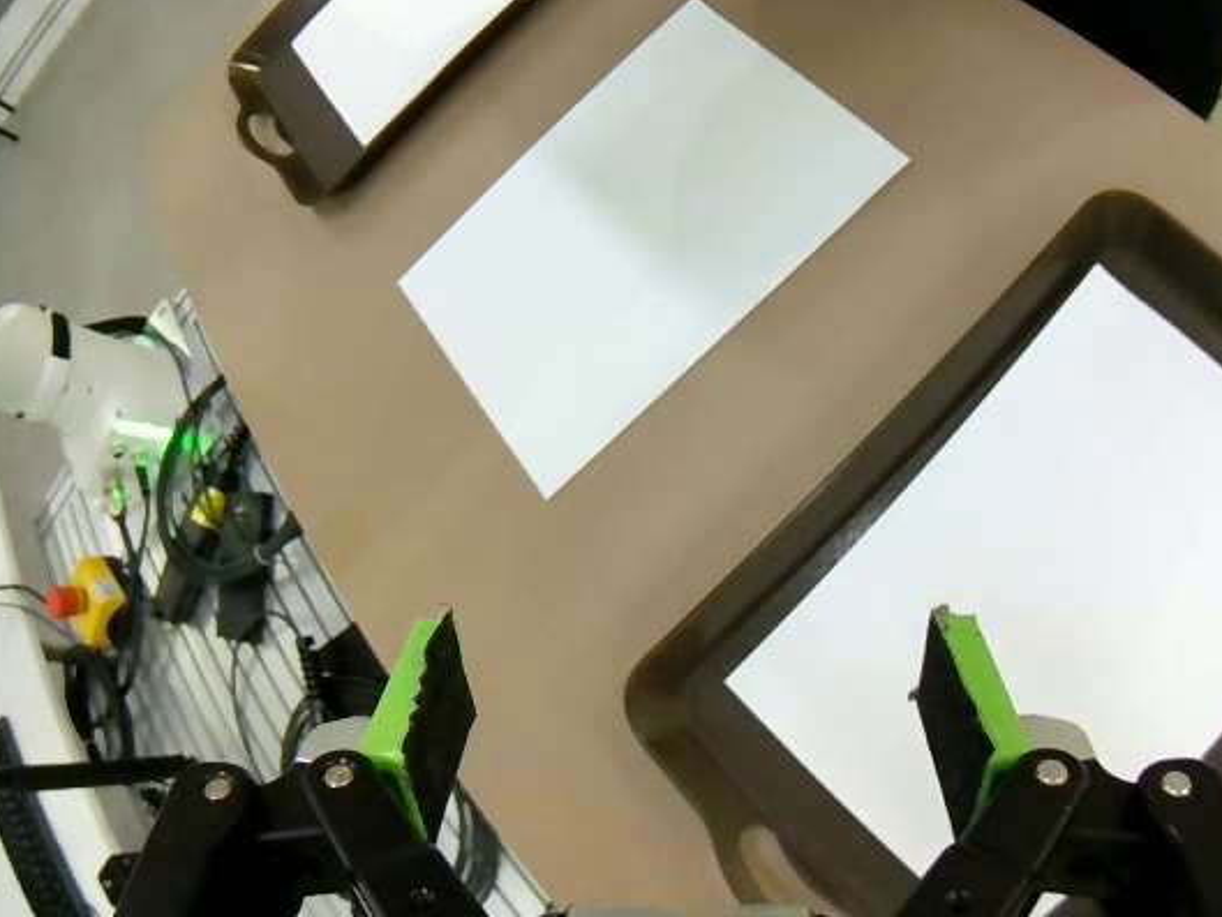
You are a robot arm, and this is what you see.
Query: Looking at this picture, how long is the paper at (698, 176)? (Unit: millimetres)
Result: 294 millimetres.
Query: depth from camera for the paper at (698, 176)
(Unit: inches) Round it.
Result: 20 inches.
